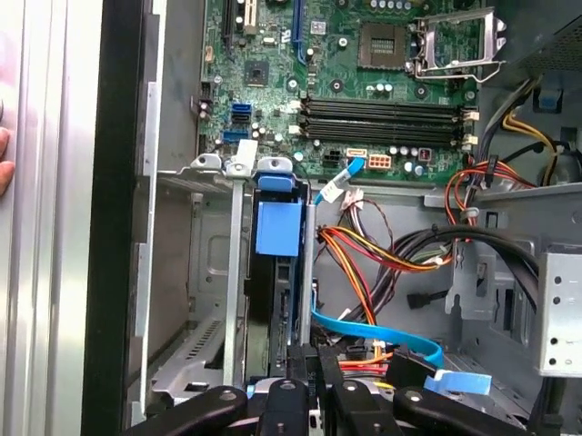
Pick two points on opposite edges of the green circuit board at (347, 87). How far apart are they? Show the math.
Real size ~ 24.0 cm
Opposite edges: (206, 82), (476, 93)
Apparent size = sqrt((476 - 206)**2 + (93 - 82)**2) = 270 px
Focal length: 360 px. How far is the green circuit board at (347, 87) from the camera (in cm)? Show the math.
Depth = focal length * real size / apparent size = 360 * 24.0 / 270 = 32.0 cm
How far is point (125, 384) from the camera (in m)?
0.168
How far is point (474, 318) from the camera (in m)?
0.280
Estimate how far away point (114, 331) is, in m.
0.165
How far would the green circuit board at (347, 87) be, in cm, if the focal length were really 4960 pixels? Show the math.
Depth = focal length * real size / apparent size = 4960 * 24.0 / 270 = 440.9 cm
